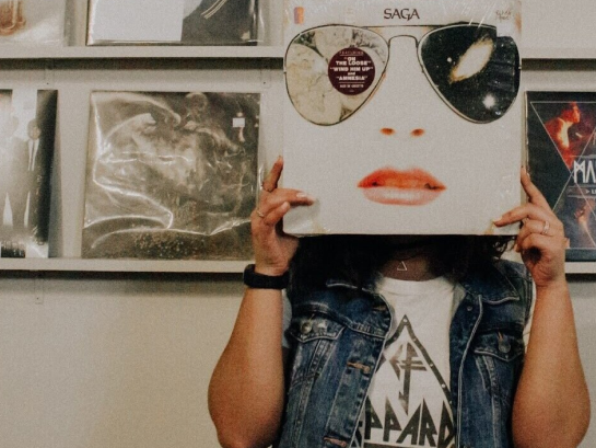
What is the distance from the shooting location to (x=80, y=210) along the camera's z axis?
196cm

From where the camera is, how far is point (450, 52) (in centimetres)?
108

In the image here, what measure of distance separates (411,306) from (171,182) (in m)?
0.82

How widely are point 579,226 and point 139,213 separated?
0.97 meters

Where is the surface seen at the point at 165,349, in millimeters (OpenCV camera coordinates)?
(-290, 283, 1905)

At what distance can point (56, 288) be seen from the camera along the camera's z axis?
1.96 metres

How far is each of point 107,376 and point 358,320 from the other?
881 mm

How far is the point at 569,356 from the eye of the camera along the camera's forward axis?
1.15 metres

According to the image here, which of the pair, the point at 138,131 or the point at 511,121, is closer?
the point at 511,121

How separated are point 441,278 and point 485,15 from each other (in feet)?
1.34

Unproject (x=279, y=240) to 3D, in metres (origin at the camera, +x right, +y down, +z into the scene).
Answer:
(-0.02, 0.02, 1.19)

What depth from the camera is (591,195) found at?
1734 mm

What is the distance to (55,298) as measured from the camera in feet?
6.43

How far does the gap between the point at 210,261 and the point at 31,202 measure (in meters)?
0.44

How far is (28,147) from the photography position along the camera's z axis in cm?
195

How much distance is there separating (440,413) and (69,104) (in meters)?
1.21

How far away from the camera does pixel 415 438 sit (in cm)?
118

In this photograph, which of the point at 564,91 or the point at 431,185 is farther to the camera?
the point at 564,91

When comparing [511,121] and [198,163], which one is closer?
[511,121]

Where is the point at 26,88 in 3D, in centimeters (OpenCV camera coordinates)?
(-61, -31, 197)

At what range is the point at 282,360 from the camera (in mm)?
1249
